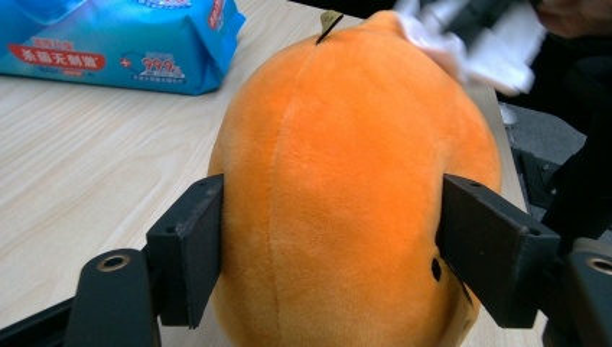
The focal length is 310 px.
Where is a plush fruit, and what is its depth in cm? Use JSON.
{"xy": [339, 195], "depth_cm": 7.5}
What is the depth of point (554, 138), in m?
1.527
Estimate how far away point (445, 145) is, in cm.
9.2
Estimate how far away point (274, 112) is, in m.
0.082
